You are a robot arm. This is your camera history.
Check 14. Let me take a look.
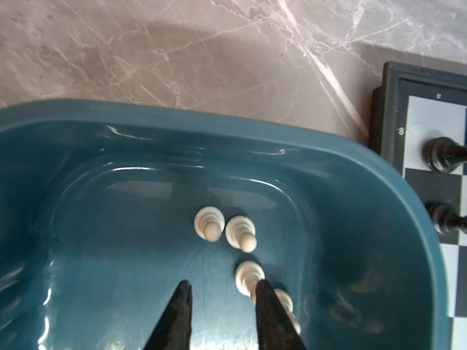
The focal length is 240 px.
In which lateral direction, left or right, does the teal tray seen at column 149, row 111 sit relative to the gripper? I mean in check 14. left
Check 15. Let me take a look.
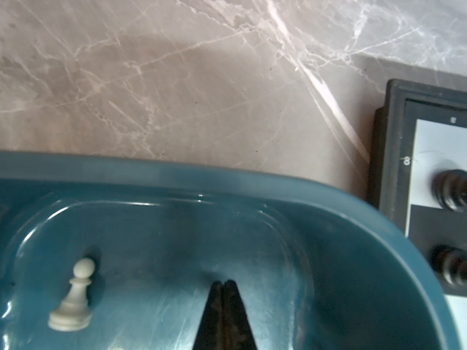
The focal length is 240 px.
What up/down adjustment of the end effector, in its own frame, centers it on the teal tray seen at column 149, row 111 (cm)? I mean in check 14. up by 6.7
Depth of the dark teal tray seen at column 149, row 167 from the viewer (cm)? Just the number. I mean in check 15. 5.4
